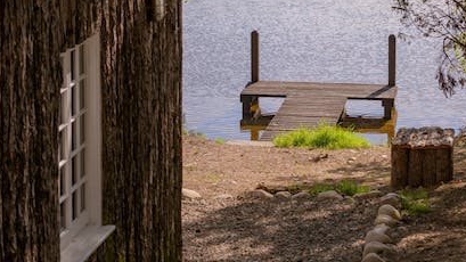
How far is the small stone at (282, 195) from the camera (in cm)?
1420.3
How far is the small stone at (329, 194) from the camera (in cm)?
1384.4
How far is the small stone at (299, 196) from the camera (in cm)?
1394.9
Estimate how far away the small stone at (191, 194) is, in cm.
1451.6
